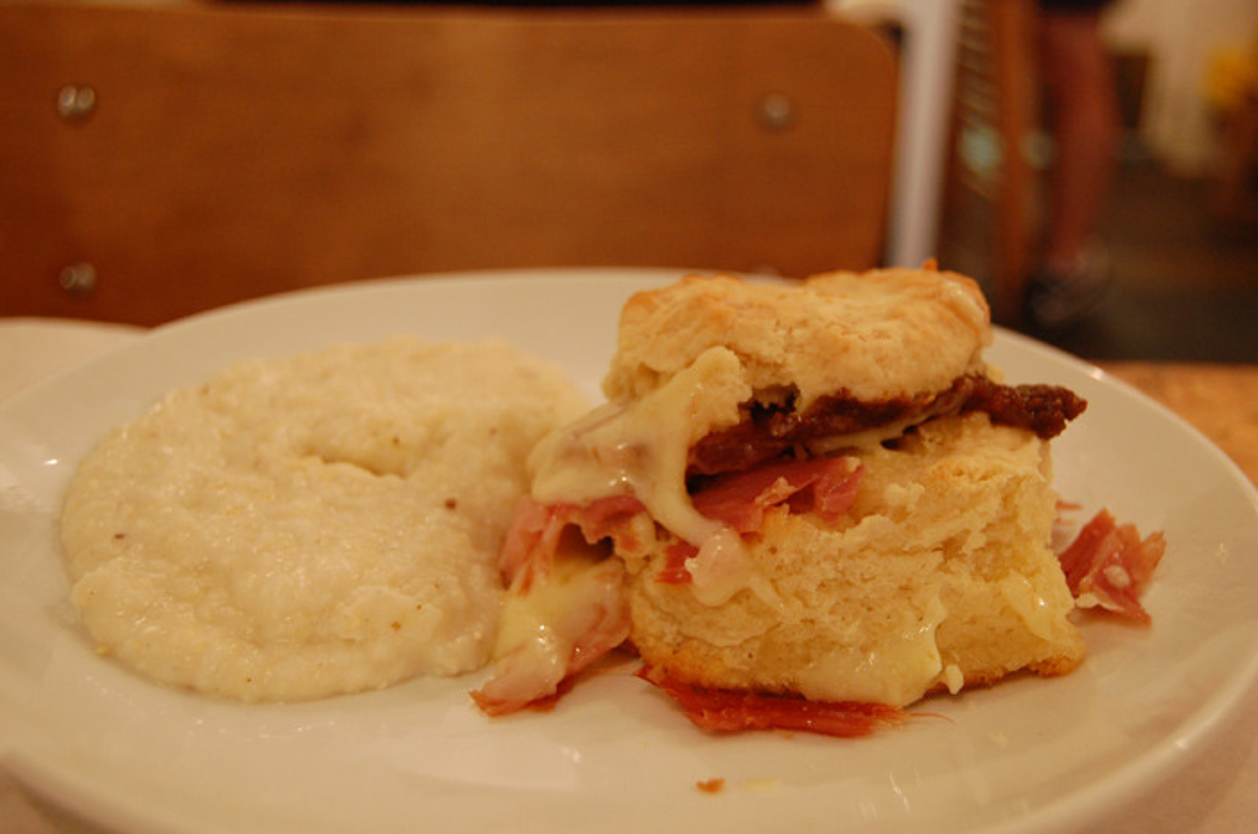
**Question:** Say how far the bottom half of biscuit near (883, 583) is from the bowl-less pile of grits near (313, 517).
[1] 3.9 cm [2] 10.3 cm [3] 6.4 cm
**Answer:** [2]

**Question:** Teleop here, how wide is the biscuit sandwich so I can set the jaws?
[1] 10.4 cm [2] 18.7 cm [3] 60.9 cm [4] 33.7 cm
**Answer:** [1]

**Question:** The top half of biscuit near (808, 334) is how far from the camera?
[1] 25.1 cm [2] 42.5 cm
**Answer:** [1]

